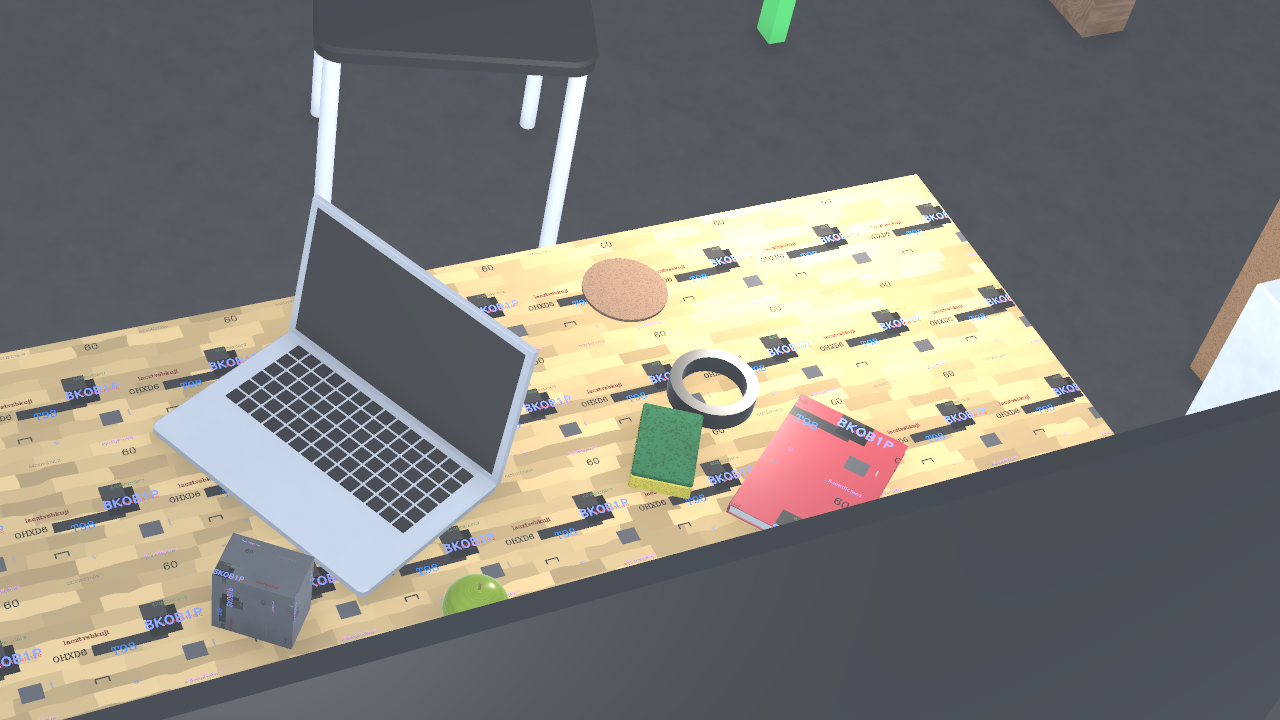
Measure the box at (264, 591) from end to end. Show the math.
Actual size ≈ 10.2 cm
Opposite edges: (212, 576), (310, 605)
Size in pixels = √((310 − 212)² + (605 − 576)²) = 102 px
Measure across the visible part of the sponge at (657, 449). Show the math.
Actual size ≈ 7.0 cm
Opposite edges: (635, 445), (697, 456)
Size in pixels = √((697 − 635)² + (456 − 445)²) = 63 px
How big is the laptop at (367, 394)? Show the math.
Actual size ≈ 30.8 cm
Opposite edges: (273, 528), (445, 285)
Size in pixels = √((445 − 273)² + (528 − 285)²) = 298 px
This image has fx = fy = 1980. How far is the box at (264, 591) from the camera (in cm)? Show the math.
Depth = focal length × actual size / size in pixels = 1980 × 10.2 / 102 = 198.0 cm
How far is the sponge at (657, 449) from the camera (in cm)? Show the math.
Depth = focal length × actual size / size in pixels = 1980 × 7.0 / 63 = 220.0 cm
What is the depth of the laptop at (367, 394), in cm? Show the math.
Depth = focal length × actual size / size in pixels = 1980 × 30.8 / 298 = 204.6 cm
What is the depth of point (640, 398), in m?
2.264
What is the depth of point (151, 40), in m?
3.628
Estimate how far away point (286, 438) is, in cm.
212.0
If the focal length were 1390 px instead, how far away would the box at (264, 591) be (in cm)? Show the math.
Depth = focal length × actual size / size in pixels = 1390 × 10.2 / 102 = 139.0 cm
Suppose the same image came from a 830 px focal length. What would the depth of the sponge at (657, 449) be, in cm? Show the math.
Depth = focal length × actual size / size in pixels = 830 × 7.0 / 63 = 92.2 cm
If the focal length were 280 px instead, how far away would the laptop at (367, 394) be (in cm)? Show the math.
Depth = focal length × actual size / size in pixels = 280 × 30.8 / 298 = 28.9 cm
